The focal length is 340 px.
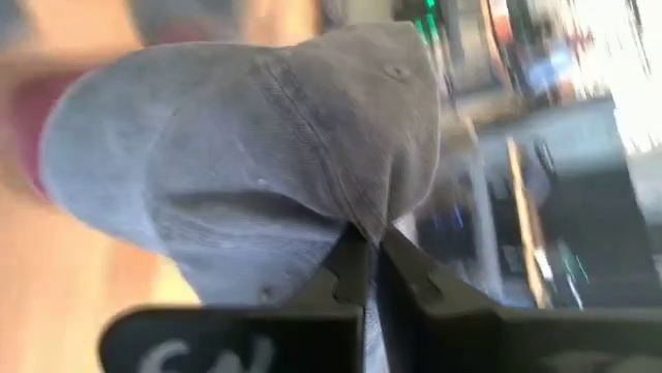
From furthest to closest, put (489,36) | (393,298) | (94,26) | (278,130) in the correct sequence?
(489,36) > (94,26) > (278,130) > (393,298)

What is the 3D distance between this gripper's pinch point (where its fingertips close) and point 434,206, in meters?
3.323

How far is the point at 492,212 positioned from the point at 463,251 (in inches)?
16.85

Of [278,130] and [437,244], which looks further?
[437,244]

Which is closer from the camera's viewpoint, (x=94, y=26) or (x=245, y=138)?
(x=245, y=138)

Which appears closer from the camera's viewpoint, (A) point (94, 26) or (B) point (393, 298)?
(B) point (393, 298)

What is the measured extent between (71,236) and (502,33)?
367.9 centimetres

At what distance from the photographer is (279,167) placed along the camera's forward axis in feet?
0.330

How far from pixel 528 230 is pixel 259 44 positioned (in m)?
3.028

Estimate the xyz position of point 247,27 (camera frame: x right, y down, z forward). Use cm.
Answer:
(-12.9, -24.5, 52.0)

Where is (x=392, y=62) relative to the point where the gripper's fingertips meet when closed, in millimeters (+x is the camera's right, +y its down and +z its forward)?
(11, -61, 7)

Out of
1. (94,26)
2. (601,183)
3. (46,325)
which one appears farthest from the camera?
(601,183)

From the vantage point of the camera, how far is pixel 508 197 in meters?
2.952

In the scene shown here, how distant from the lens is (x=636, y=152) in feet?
8.449

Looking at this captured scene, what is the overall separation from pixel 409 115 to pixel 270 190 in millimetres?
50

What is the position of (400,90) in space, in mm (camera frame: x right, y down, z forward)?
(23, -32, 112)

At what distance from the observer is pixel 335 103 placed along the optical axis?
0.100 meters

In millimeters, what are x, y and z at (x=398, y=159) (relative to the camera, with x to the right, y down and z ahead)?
(20, -8, 102)

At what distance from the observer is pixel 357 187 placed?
0.314ft

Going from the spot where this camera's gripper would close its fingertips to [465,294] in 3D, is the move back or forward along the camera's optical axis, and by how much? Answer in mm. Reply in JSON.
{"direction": "back", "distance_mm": 47}

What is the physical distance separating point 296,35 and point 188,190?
0.580 m

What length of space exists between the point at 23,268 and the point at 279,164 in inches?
11.43

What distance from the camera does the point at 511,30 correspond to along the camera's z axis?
3.079 m

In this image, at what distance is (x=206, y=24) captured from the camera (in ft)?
1.476

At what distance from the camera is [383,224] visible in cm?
9.5

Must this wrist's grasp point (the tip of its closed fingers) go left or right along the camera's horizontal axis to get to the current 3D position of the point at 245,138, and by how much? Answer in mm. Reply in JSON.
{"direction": "left", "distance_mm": 37}

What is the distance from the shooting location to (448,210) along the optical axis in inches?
125.25
